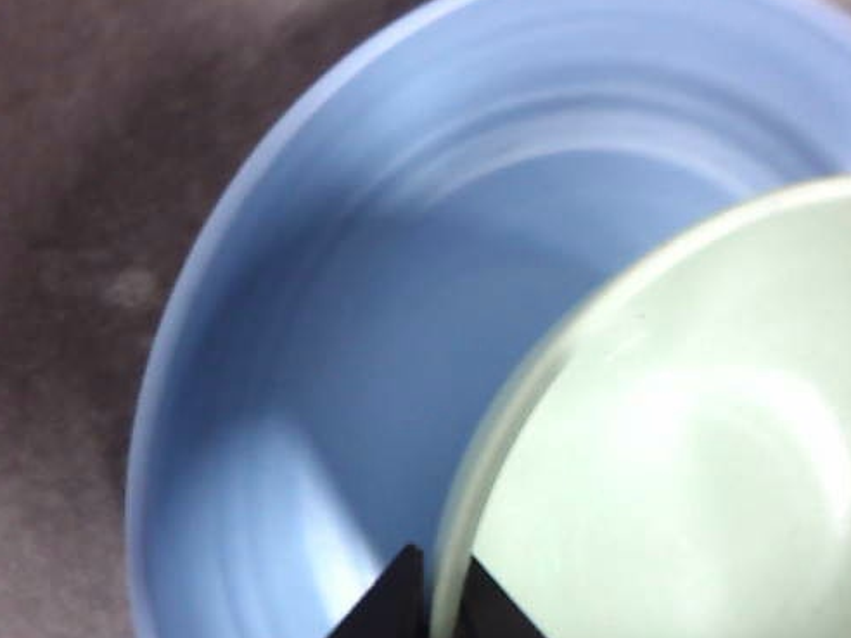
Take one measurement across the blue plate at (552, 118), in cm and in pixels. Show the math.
Physical size ≈ 17.2 cm
Edges: (129, 510), (817, 1)
Size in pixels = √((817 − 129)² + (510 − 1)²) = 856 px
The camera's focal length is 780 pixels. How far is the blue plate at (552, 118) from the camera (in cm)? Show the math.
Depth = focal length × physical size ÷ size in pixels = 780 × 17.2 ÷ 856 = 15.7 cm
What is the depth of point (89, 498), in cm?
14.9
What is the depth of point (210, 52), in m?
0.15
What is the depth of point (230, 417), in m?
0.14
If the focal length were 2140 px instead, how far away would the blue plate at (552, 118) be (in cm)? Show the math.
Depth = focal length × physical size ÷ size in pixels = 2140 × 17.2 ÷ 856 = 43.0 cm
